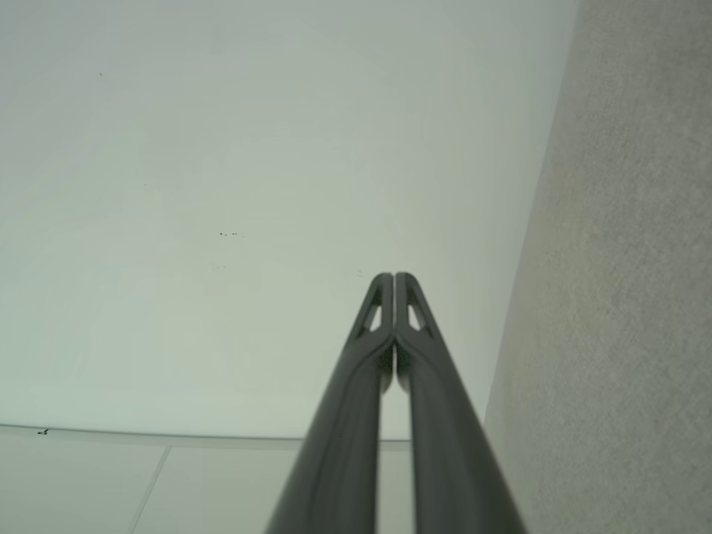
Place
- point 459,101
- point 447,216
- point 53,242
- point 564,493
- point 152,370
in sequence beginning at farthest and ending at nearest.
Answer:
point 152,370, point 53,242, point 447,216, point 459,101, point 564,493

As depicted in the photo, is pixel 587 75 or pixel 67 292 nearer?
pixel 587 75

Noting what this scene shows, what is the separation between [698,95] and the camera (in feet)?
0.478

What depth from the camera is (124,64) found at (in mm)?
444

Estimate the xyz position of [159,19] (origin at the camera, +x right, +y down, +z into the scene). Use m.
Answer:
(-0.228, -0.287, 0.424)

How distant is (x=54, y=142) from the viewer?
0.497m

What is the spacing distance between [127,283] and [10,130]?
25.3cm

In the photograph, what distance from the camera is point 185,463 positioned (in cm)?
75.6

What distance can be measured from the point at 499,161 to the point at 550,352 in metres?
0.265

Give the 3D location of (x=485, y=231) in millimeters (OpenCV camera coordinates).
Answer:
(185, -51, 499)

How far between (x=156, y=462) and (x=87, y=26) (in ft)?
2.494

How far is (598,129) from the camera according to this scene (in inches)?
8.87

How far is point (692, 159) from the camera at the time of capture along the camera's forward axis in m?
0.150

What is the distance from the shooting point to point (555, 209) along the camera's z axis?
28.8cm

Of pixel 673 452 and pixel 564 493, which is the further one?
pixel 564 493

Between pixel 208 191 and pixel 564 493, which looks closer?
pixel 564 493

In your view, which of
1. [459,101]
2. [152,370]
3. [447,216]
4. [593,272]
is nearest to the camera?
[593,272]

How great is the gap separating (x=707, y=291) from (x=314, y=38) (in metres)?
0.429

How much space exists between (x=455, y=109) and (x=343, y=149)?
0.144m

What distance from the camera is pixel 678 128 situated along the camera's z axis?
0.157 meters

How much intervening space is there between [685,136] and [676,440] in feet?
0.492

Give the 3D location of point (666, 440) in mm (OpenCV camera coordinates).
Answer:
(159, 90, 166)

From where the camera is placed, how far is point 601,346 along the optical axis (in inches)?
8.73
